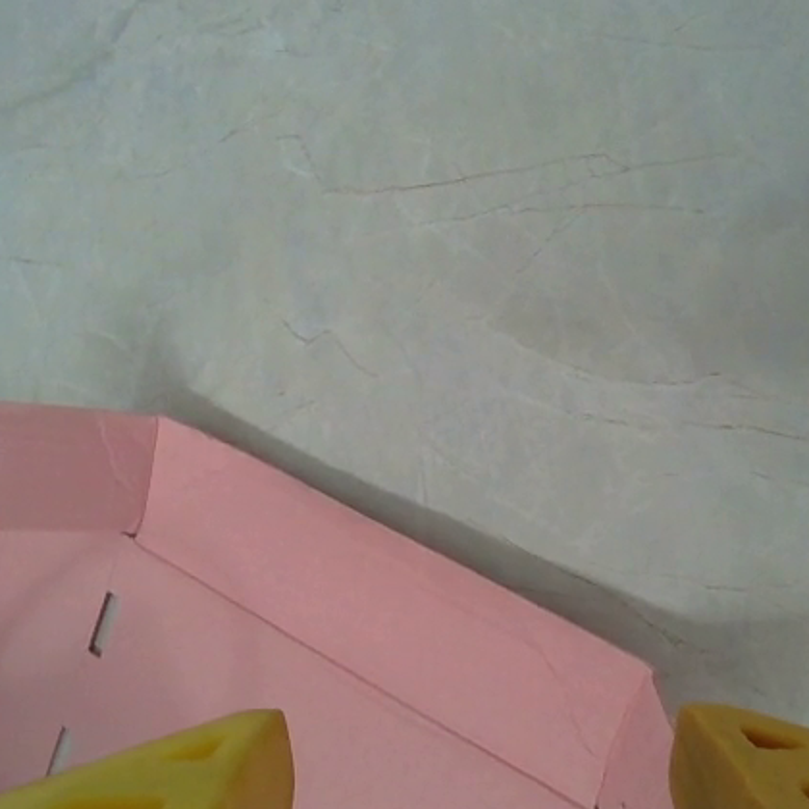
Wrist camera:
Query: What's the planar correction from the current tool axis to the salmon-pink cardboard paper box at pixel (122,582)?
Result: left by 10.3 centimetres, then down by 5.6 centimetres
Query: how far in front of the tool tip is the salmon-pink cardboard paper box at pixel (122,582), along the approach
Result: approximately 11.4 centimetres
